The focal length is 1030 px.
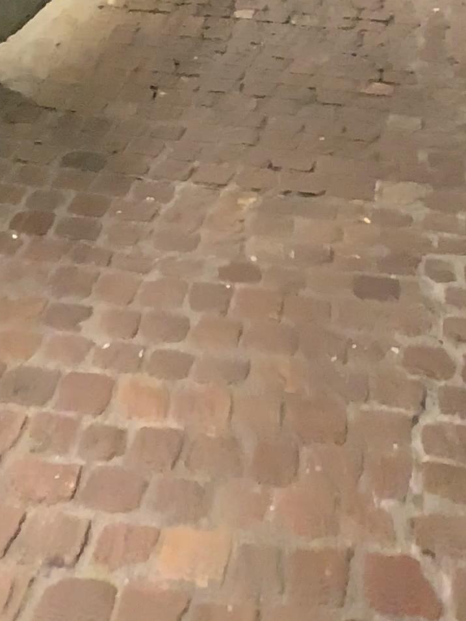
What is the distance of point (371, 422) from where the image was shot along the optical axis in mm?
1783

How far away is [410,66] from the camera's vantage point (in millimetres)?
3043

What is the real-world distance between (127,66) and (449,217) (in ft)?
3.75

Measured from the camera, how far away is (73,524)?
159 cm

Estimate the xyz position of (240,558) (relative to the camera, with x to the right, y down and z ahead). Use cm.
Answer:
(1, 36, 154)

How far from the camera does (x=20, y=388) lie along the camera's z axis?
5.99 feet

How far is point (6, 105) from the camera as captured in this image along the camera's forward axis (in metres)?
2.73

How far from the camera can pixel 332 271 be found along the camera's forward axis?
2.15 m

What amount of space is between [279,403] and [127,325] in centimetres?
35

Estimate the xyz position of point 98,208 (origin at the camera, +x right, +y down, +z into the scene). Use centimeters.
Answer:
(-30, -23, 232)

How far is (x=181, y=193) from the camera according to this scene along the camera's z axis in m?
2.39

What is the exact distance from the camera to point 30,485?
1.64 meters

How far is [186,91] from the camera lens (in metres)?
2.85

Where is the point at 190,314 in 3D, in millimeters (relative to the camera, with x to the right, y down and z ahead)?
(-80, 8, 2009)
